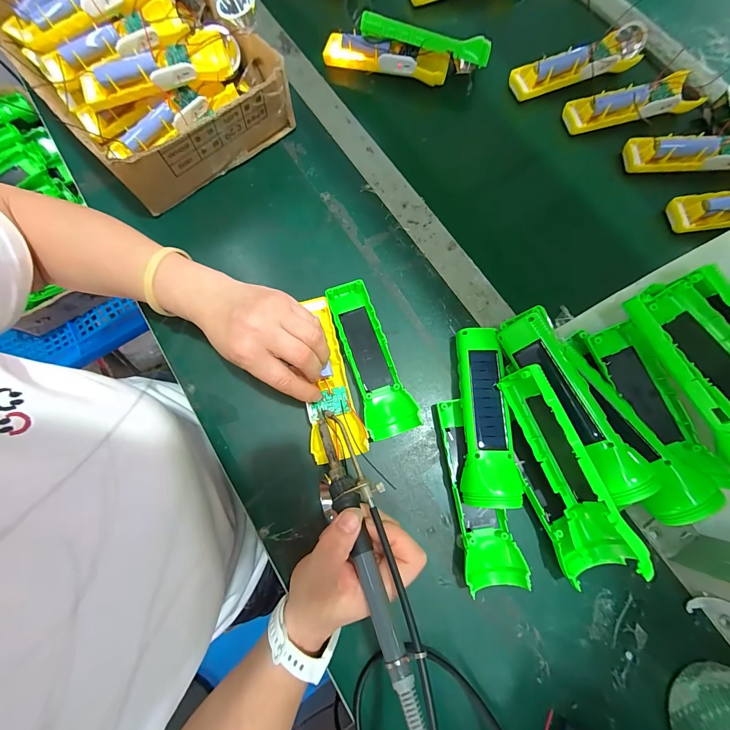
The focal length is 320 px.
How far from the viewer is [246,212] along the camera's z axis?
395 millimetres

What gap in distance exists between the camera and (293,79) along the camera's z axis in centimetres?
43.5

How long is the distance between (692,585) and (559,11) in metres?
0.768

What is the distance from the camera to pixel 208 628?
0.223m

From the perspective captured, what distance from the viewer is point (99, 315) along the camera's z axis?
1.866 ft

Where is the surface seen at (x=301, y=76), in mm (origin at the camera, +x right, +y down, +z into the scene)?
(-85, -388, 434)

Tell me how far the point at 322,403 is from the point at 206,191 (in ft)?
1.010

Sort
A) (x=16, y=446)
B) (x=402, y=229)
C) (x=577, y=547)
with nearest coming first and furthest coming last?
(x=16, y=446)
(x=577, y=547)
(x=402, y=229)

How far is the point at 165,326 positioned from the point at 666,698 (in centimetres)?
57.7

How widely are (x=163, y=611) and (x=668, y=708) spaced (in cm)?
40.3

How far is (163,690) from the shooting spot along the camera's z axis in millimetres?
188

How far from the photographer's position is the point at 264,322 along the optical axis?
0.799 feet

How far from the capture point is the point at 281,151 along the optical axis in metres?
0.402

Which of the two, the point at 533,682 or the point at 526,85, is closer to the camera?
the point at 533,682

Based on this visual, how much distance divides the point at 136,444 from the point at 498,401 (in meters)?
0.288

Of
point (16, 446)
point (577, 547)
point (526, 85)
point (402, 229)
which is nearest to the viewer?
point (16, 446)

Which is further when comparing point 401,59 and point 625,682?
point 401,59

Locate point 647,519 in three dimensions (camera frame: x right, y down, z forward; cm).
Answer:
(26.3, 14.4, 30.0)

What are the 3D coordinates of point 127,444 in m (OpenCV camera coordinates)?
(-0.156, 0.052, 0.213)

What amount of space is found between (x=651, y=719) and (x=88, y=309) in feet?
2.846

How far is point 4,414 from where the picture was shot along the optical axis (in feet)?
0.566

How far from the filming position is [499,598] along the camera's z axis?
285 mm

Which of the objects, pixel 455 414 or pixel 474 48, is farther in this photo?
pixel 474 48
